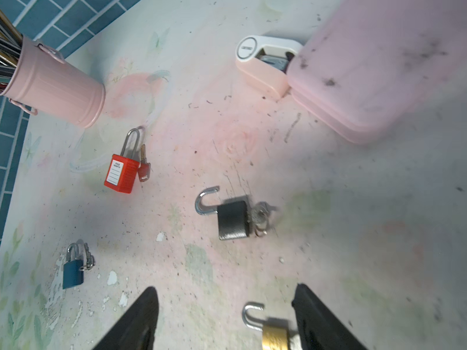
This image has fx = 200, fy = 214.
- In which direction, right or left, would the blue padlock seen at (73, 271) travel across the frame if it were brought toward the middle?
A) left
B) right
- B
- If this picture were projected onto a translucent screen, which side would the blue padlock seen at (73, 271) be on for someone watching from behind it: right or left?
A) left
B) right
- B
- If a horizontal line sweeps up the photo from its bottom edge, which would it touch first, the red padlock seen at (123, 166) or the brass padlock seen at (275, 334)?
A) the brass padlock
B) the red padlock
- A
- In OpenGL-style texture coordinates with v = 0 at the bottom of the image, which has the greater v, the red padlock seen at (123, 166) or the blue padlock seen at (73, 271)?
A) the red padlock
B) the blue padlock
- A
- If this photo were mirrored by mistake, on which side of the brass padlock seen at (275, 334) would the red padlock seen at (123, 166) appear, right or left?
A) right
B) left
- A
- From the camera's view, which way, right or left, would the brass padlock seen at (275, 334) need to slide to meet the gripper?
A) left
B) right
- A
